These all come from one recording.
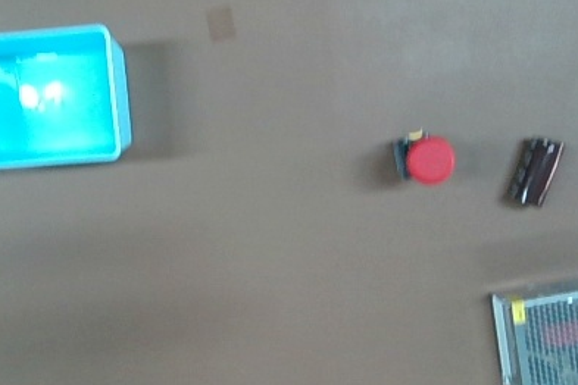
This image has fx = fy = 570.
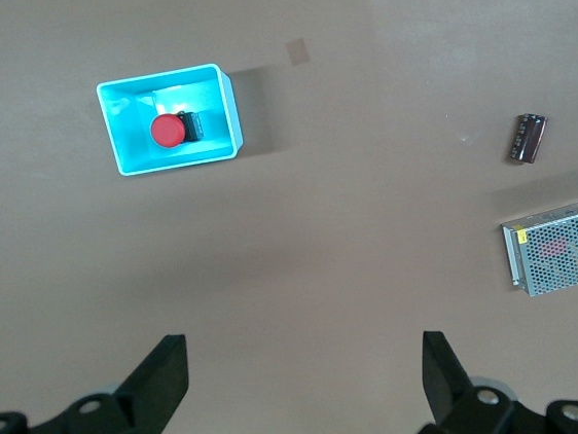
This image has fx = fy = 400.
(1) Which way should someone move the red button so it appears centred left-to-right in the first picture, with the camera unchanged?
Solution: left
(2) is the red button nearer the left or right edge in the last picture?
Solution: left
